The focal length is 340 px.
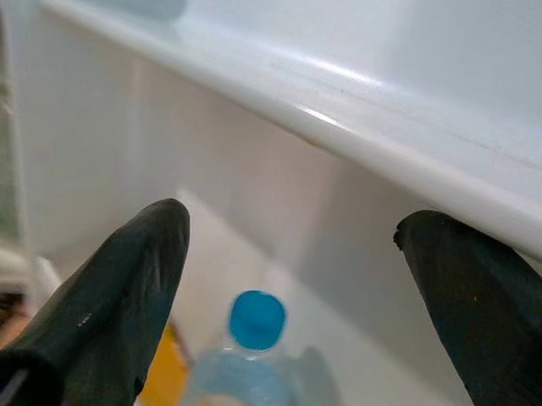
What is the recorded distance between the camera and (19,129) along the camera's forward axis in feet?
0.803

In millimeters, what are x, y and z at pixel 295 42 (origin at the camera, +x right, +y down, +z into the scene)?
(13, -72, 158)

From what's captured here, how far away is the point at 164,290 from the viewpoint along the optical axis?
8.1 centimetres

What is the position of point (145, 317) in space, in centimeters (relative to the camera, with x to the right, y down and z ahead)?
(-2.5, 2.5, 7.0)

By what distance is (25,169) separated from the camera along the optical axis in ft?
0.854

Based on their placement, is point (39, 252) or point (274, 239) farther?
point (39, 252)

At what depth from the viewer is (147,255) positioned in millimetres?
69

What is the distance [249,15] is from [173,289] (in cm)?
14.5

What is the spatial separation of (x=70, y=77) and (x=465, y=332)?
271mm

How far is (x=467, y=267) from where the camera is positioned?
2.77 inches

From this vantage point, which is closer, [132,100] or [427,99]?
[427,99]

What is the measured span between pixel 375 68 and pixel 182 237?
101mm

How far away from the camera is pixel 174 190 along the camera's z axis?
27.3cm

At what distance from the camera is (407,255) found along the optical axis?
0.094m

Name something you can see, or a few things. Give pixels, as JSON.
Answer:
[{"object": "bottle", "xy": [253, 354]}]

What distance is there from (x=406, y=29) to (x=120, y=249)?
12.6 cm

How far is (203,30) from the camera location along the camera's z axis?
0.185 metres

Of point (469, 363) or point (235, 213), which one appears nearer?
point (469, 363)
